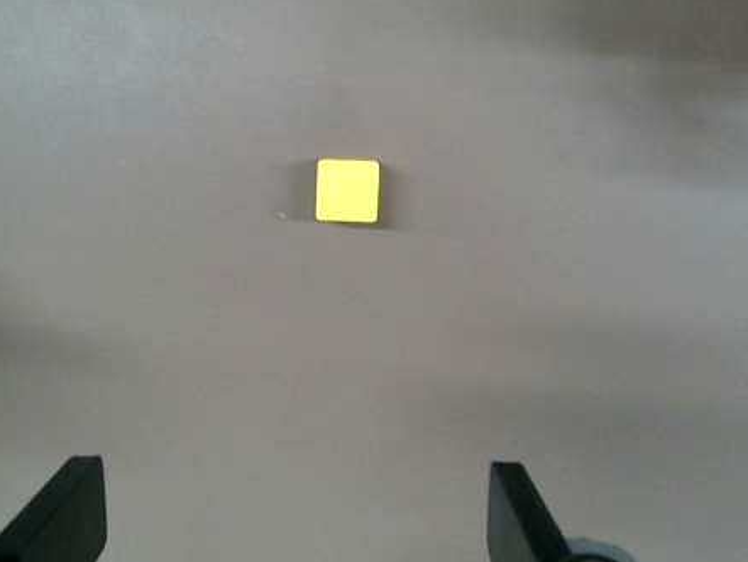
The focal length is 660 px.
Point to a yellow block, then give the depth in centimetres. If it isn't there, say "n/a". (x=347, y=190), 52.9cm
